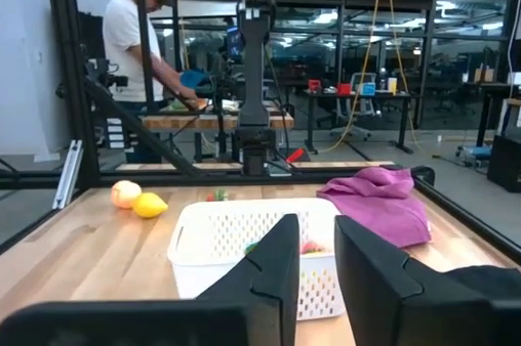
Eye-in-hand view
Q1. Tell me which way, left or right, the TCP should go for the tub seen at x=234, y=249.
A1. left

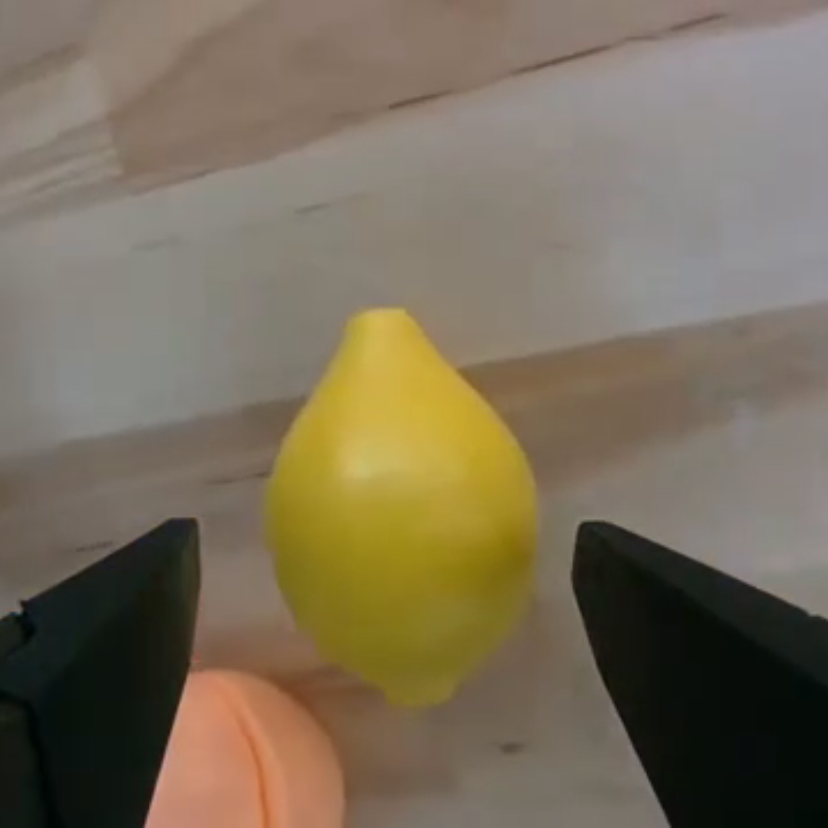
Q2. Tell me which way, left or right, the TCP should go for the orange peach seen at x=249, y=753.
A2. left

